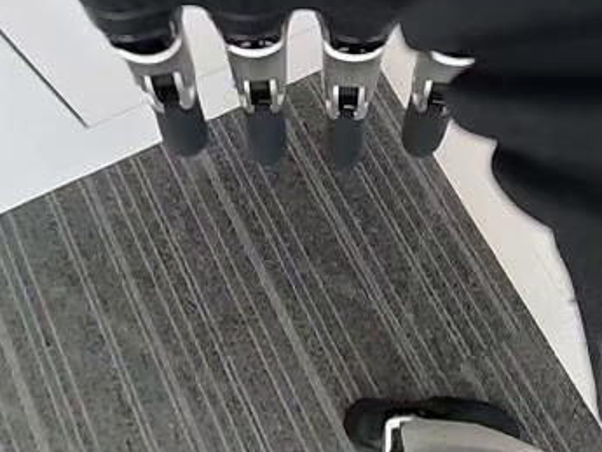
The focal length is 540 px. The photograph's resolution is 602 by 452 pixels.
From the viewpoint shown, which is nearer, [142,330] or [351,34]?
[351,34]

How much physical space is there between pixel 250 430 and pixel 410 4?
633 mm

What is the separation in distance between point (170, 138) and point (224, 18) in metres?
0.060

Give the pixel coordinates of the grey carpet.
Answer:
(41, 379)

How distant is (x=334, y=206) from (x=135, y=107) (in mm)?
256

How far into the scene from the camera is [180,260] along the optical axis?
27.39 inches

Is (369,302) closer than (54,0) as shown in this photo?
No

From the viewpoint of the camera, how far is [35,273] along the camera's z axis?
27.98 inches

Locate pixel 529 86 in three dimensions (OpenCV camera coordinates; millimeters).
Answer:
(26, -16, 60)

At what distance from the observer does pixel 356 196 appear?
27.18 inches

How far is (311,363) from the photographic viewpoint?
0.646m

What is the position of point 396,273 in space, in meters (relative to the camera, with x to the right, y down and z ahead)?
(0.118, 0.058, 0.659)

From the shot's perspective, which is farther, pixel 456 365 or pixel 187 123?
pixel 456 365

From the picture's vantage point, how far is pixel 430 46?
2.73 inches

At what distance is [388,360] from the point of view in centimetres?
63.5

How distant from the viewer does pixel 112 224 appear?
2.350 feet

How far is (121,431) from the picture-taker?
65.6 cm

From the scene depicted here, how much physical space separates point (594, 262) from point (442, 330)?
0.598 metres
